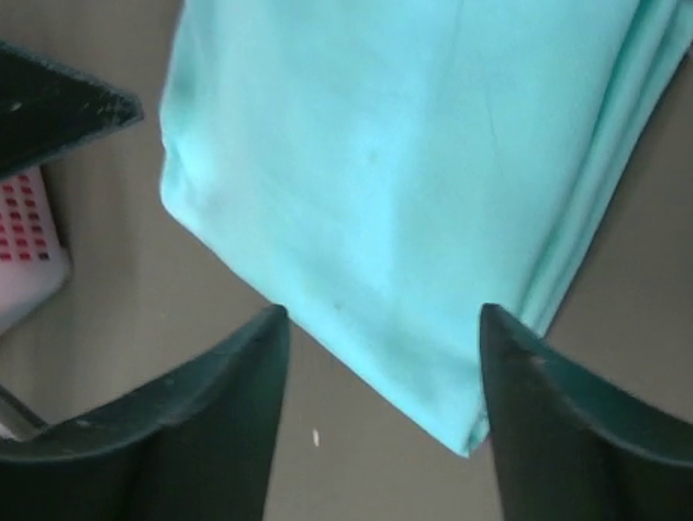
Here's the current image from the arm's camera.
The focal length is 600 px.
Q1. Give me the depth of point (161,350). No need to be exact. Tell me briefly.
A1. 396 millimetres from the camera.

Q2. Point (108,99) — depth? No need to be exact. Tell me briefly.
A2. The depth is 268 millimetres.

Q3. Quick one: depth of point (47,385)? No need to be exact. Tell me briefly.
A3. Roughly 518 millimetres from the viewpoint.

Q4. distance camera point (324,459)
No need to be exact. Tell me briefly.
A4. Roughly 305 millimetres.

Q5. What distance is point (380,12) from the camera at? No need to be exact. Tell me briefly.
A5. Around 216 millimetres.

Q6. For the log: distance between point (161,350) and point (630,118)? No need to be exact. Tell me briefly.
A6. The distance is about 317 millimetres.

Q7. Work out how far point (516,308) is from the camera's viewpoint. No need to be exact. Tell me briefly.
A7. Maybe 206 millimetres.

